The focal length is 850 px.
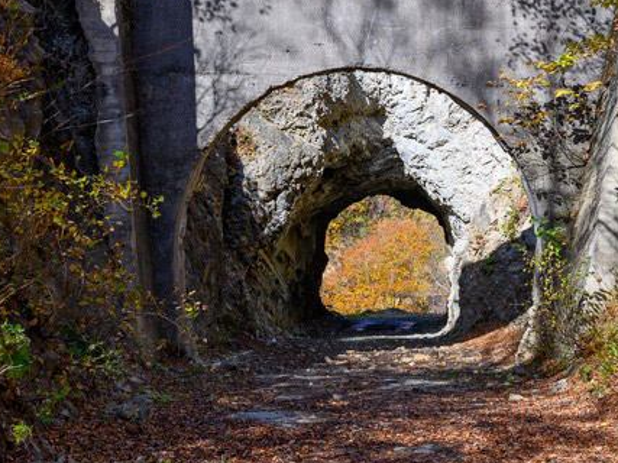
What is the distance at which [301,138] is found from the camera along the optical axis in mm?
16438

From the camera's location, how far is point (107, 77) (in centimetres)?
903

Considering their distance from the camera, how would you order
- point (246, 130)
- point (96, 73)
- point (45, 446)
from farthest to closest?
point (246, 130), point (96, 73), point (45, 446)

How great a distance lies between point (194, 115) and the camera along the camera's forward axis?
9.47 meters

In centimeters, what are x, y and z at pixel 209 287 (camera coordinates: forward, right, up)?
(1411, -160, -88)

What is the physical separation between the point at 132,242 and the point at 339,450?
3.73m

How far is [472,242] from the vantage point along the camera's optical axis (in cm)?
1819

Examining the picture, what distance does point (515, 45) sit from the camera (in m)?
9.33

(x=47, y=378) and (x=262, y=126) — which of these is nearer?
(x=47, y=378)

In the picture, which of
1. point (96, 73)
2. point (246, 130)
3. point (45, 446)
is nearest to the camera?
point (45, 446)

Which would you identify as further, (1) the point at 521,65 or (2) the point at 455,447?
(1) the point at 521,65

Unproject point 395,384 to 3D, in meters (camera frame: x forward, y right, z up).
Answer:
(9.68, 0.99, -1.70)

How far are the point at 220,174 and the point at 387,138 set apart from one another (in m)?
4.24

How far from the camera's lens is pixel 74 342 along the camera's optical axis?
7.38 meters

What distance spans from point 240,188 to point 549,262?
313 inches

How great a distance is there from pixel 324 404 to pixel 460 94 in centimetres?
373

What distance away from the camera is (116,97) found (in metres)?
9.05

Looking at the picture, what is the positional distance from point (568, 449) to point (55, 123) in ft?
19.7

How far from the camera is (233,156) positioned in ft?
52.8

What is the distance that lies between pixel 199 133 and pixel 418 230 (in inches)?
907

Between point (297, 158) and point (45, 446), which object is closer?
point (45, 446)

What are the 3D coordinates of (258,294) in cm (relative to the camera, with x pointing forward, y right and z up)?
(1637, -93, -116)

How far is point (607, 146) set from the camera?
28.0 feet
